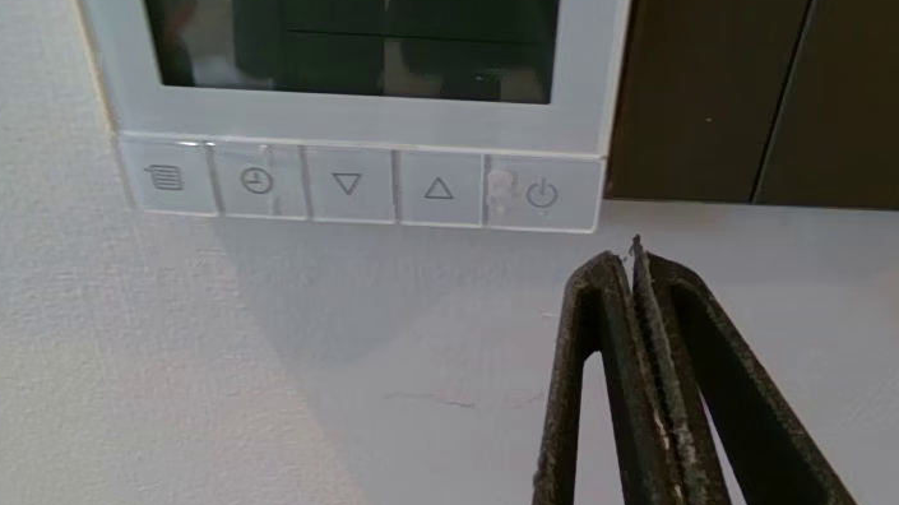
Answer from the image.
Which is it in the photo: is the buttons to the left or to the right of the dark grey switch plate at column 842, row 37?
left
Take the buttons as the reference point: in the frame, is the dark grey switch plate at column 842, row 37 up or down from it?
up
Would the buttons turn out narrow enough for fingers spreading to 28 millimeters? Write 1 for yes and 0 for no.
1
